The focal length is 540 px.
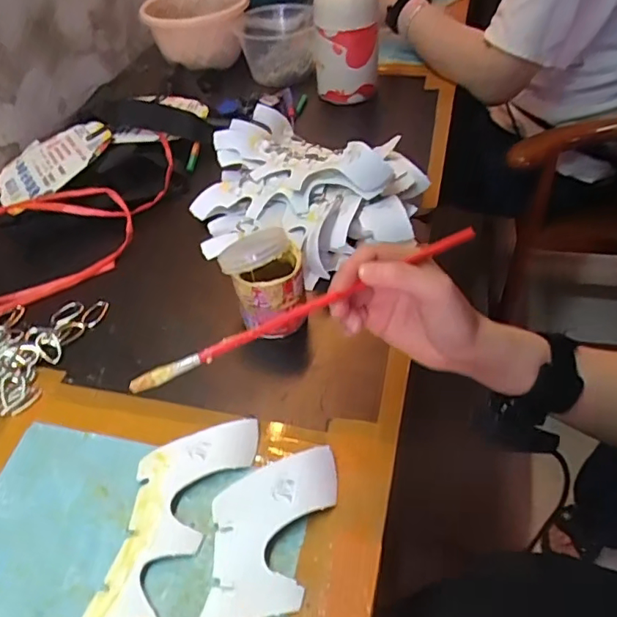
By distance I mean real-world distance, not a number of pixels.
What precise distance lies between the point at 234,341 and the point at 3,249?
1.524ft

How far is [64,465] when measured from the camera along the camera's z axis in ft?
1.433

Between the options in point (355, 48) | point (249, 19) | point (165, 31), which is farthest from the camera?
point (249, 19)

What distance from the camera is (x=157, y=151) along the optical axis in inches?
28.32

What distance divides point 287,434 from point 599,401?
0.257 m

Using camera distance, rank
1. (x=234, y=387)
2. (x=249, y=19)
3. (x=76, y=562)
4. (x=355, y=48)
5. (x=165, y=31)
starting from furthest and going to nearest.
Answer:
(x=249, y=19) → (x=165, y=31) → (x=355, y=48) → (x=234, y=387) → (x=76, y=562)

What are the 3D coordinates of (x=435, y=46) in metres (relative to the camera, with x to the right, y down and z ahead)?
(0.196, -0.404, 0.825)

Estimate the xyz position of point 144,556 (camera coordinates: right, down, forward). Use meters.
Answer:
(-0.113, 0.172, 0.370)

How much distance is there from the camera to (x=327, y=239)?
0.567 m

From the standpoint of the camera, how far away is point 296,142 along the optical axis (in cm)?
74.8

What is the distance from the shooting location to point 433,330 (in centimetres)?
36.6

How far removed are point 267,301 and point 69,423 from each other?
200 millimetres

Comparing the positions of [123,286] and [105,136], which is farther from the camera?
[105,136]

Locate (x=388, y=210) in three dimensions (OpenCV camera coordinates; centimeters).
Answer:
(8.3, -10.2, 55.6)

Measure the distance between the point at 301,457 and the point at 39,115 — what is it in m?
0.751

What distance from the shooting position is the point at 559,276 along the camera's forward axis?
1547 mm

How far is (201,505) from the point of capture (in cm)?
40.3

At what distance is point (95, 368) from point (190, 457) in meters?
0.150

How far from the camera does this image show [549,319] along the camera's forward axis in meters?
1.533

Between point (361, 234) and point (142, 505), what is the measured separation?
33.7 centimetres

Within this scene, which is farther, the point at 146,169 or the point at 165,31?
the point at 165,31

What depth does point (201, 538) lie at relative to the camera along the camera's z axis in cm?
38.4
